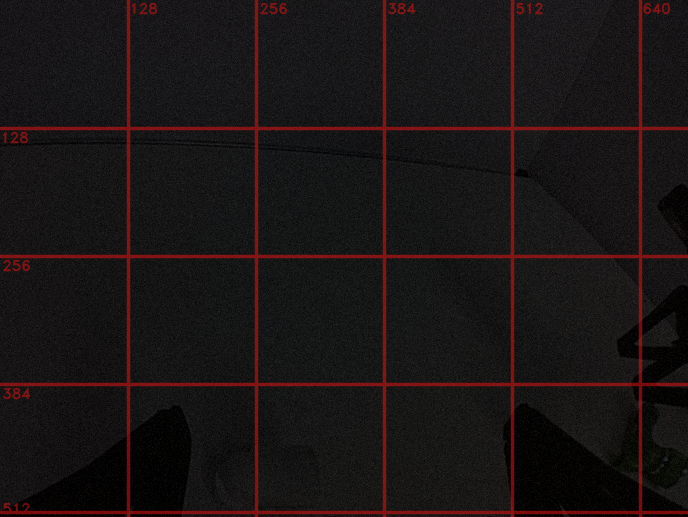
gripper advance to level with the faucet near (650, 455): 3.0in
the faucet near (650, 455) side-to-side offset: Right 11.2in
